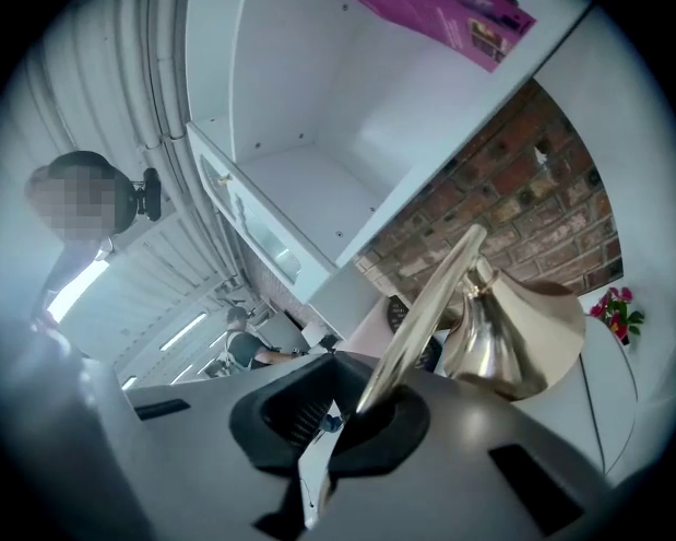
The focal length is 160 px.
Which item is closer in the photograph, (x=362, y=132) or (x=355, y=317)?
(x=362, y=132)

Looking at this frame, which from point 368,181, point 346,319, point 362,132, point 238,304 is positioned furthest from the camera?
point 238,304

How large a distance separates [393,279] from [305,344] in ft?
7.351

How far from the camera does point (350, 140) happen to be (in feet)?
1.135

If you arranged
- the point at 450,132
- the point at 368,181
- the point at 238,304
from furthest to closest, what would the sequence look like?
1. the point at 238,304
2. the point at 368,181
3. the point at 450,132

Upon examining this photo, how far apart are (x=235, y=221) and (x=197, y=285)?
10.268 ft

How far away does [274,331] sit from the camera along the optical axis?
7.821 feet

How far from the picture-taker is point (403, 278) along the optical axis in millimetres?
618

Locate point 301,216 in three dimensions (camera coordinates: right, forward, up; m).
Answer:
(-0.069, 0.302, 0.102)

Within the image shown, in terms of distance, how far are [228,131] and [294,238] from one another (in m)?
0.406

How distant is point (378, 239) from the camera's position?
1.922ft

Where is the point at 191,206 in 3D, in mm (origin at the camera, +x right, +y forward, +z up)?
(-1390, 1197, 615)

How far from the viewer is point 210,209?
130.7cm

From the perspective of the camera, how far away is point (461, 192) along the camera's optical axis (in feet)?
1.058

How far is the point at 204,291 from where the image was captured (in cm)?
261.4

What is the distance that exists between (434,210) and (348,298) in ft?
1.285

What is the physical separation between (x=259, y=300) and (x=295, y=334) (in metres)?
1.394

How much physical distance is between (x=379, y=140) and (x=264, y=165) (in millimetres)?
264

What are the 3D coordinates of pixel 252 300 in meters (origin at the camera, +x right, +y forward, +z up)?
(-1.957, 3.509, -0.680)

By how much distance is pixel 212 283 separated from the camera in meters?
2.724

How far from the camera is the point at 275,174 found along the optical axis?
32.0 cm

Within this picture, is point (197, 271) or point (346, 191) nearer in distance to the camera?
point (346, 191)

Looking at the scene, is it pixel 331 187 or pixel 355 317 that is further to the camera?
pixel 355 317
